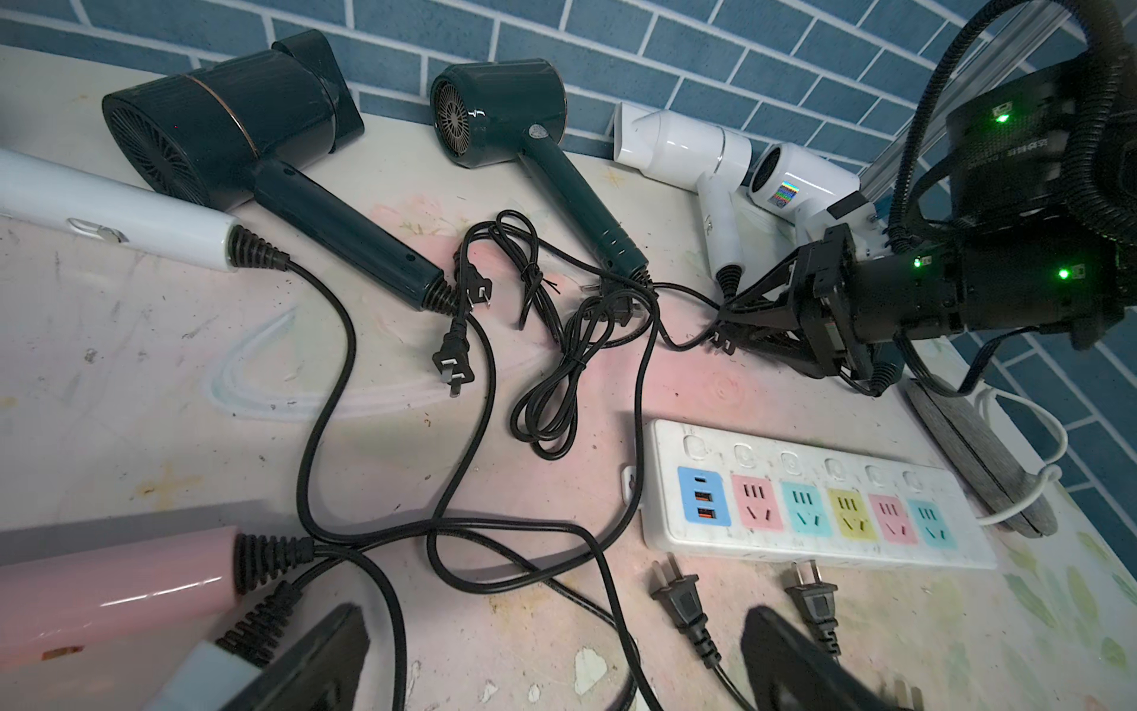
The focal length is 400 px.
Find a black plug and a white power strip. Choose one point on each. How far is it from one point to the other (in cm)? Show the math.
Black plug: at (811, 596), depth ≈ 25.8 cm
White power strip: at (740, 495), depth ≈ 26.0 cm
Difference in the image plane ≈ 7.6 cm
Depth difference = 26.0 - 25.8 = 0.2 cm
Straight-line distance = √(difference in the image plane² + depth difference²) = √(7.6² + 0.2²) = 7.6 cm
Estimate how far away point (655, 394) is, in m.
0.32
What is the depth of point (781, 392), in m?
0.37
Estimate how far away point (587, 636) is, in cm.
22.0
